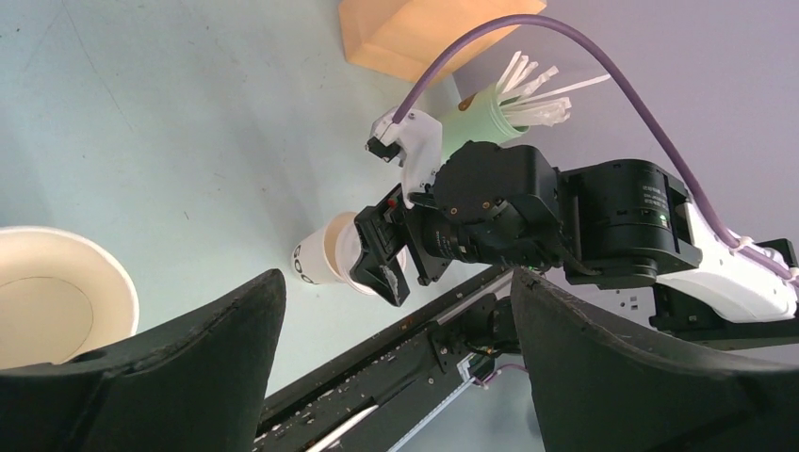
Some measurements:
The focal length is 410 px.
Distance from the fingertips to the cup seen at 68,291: 25.0 centimetres.
